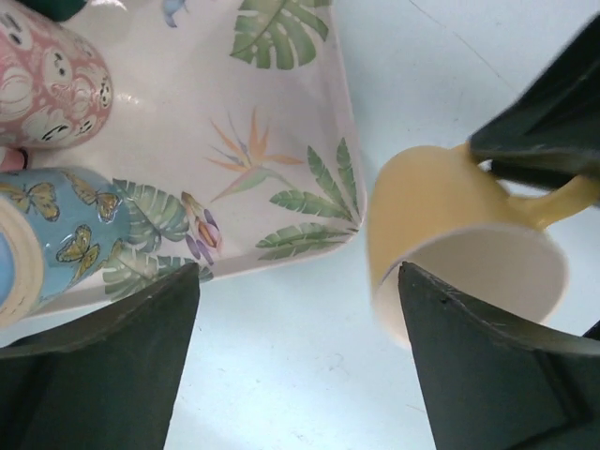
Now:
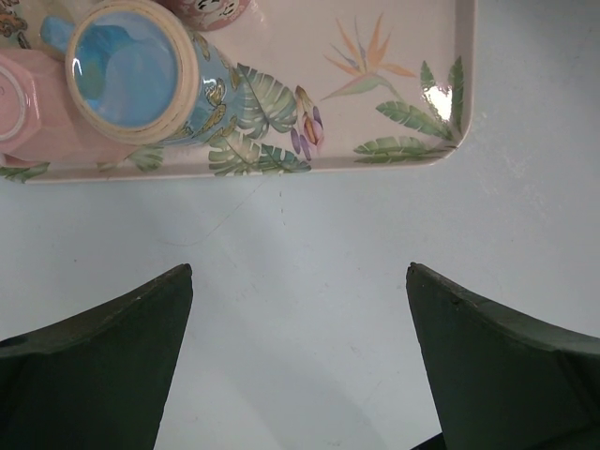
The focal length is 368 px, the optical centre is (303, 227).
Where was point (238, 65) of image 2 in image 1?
[114, 180]
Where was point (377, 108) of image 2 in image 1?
[271, 200]
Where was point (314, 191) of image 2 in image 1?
[224, 292]
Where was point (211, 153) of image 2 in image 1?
[105, 274]
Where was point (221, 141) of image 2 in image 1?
[113, 260]
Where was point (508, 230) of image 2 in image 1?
hidden
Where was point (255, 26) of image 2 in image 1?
[123, 138]
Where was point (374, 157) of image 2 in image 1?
[278, 250]
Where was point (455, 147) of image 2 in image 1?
[356, 230]
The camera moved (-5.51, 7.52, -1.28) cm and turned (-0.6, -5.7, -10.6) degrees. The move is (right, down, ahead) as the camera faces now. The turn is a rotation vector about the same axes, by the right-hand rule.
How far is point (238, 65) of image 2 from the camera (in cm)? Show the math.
Same point in image 1: (114, 180)
Lens distortion: small
Without the rotation = (114, 180) rotated by (0.6, 5.7, 10.6) degrees = (169, 149)
Parallax in y = 149 - 65 = 84 px
Pixels from centre = 149 - 227 = -78 px
Depth = (focal length × move down - pixels from centre × move ahead) / parallax = (368 × 7.52 - (-78) × (-1.28)) / 84 = (2767.36 - 99.84) / 84 = 2667.52 / 84 = 31.8 cm
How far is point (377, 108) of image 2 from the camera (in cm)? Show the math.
Same point in image 1: (271, 200)
Lens distortion: small
Without the rotation = (271, 200) rotated by (0.6, 5.7, 10.6) degrees = (313, 194)
Parallax in y = 194 - 108 = 86 px
Pixels from centre = 194 - 227 = -33 px
Depth = (focal length × move down - pixels from centre × move ahead) / parallax = (368 × 7.52 - (-33) × (-1.28)) / 86 = (2767.36 - 42.24) / 86 = 2725.12 / 86 = 31.7 cm
